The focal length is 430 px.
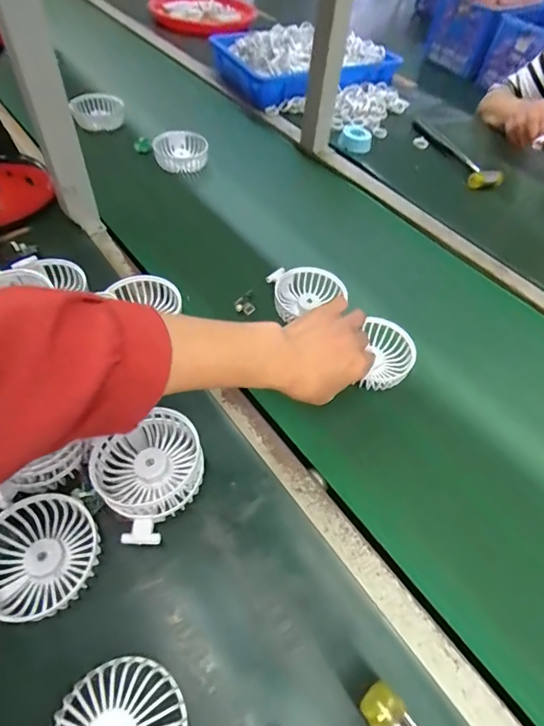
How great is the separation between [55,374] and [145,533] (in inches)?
7.07

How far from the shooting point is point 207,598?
342 mm

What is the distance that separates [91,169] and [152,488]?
617 mm

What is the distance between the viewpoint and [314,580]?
345 millimetres

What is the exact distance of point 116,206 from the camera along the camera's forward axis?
915 mm

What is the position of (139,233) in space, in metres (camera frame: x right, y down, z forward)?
(-0.329, -0.321, 1.057)

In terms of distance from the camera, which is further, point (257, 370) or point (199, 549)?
point (199, 549)

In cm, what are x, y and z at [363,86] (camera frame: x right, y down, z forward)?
(18.9, -57.1, 88.0)

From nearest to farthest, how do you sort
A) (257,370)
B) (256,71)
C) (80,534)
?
(257,370) → (80,534) → (256,71)

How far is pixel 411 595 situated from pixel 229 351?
0.838 ft

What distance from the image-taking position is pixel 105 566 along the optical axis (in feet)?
1.15

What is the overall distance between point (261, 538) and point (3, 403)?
0.24 meters

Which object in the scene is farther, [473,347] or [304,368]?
[473,347]

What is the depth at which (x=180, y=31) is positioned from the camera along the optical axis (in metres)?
1.09

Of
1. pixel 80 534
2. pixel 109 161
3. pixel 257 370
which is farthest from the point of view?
pixel 109 161

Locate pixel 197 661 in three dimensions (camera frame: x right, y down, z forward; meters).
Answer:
(-0.056, 0.224, 0.319)

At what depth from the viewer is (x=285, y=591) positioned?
0.34 metres

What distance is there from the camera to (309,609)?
1.102 ft

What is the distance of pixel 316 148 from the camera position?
75.3 centimetres

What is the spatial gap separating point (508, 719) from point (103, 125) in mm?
981

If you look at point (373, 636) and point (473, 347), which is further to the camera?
point (473, 347)

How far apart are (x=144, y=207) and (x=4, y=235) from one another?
0.43 m

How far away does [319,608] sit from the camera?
0.34m
